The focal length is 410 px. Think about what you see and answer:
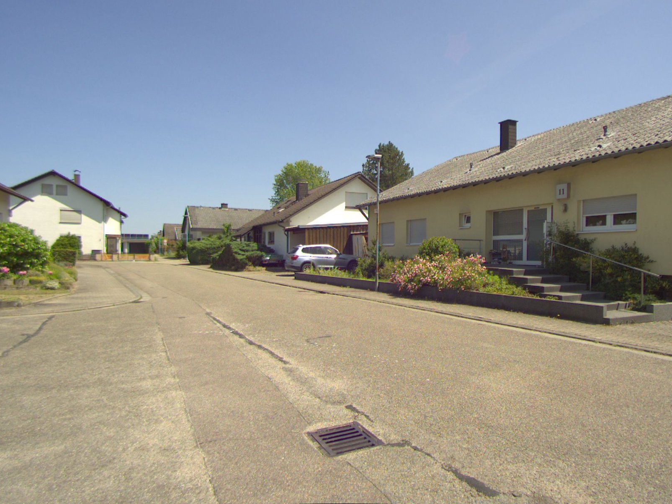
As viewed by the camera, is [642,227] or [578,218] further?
[578,218]

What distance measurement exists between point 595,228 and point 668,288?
239cm

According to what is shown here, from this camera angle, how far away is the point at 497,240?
16092mm

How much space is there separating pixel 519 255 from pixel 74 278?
17715 millimetres

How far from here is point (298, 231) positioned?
29496mm

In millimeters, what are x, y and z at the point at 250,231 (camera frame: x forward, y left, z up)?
(40008, 8226, 1882)

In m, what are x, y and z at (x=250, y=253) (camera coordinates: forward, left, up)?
(28.03, 5.77, -0.09)

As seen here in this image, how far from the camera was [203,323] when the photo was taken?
8.20 meters

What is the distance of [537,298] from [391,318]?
3.81m

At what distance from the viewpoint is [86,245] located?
1871 inches

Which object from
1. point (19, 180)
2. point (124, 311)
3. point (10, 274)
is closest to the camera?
point (124, 311)

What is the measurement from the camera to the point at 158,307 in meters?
10.2

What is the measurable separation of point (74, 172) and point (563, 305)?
5503 centimetres

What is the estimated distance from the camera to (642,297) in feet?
31.1

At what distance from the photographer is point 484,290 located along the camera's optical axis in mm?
11156

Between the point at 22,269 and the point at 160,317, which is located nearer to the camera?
the point at 160,317

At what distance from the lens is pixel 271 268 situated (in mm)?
26057

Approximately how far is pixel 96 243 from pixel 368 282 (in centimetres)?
4317

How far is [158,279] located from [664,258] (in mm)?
17888

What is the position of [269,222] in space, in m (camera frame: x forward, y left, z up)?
(33.71, 5.41, 2.29)

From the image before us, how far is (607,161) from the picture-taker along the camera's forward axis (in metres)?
11.8

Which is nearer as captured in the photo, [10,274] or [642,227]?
[642,227]

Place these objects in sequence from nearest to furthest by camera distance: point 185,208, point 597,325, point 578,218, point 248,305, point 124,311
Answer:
1. point 597,325
2. point 124,311
3. point 248,305
4. point 578,218
5. point 185,208
